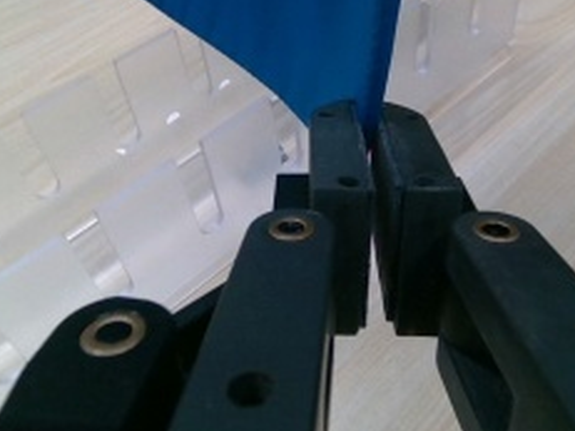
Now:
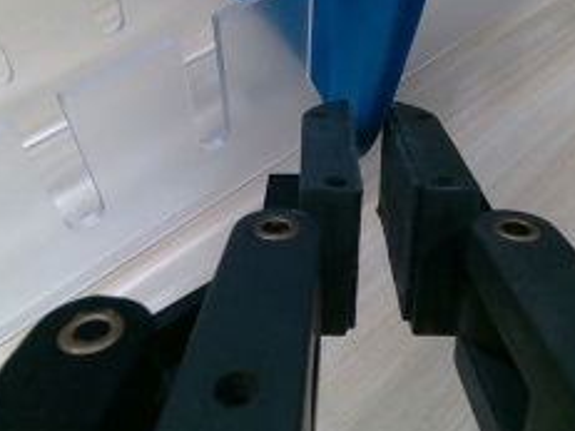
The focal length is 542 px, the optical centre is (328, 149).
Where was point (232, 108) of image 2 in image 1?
[222, 198]
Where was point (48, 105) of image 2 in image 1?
[84, 204]
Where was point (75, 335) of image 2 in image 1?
on the gripper
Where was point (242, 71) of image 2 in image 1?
[225, 171]
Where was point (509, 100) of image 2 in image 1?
[454, 163]
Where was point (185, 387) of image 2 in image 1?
on the gripper
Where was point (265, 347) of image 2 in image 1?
on the gripper
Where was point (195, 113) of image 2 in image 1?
[193, 206]
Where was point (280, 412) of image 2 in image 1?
on the gripper
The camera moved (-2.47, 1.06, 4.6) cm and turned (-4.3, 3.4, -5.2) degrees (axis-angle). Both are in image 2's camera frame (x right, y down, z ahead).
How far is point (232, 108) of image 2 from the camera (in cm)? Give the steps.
Match in image 1: (222, 198)
Lens distortion: small
Corrected for the turn = (222, 198) rotated by (4.3, -3.4, 5.2) degrees = (186, 146)
Disparity in x = 186 - 232 = -46 px
Pixels from centre = 186 - 328 = -142 px
Depth = (focal length × move right - pixels from centre × move ahead) / disparity = (542 × (-2.47) - (-142) × 4.6) / (-46) = (-1338.74 - (-653.2)) / (-46) = -685.54 / (-46) = 14.9 cm
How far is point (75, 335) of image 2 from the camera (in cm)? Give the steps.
Match in image 1: it moves with the camera, so can't triangulate
Estimated depth ≈ 6.0 cm
